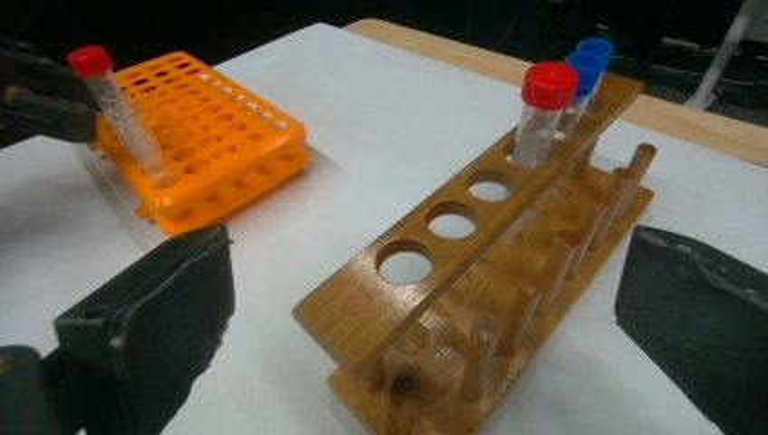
Measuring x from the photo's centre, increasing to the left, is the red cap seen at (551, 84)'s horizontal error negative or positive?
Answer: negative
Pushed sideways the short way to the frame's border, which border does the orange rack seen at (230, 140) hit, left or right?
Answer: left
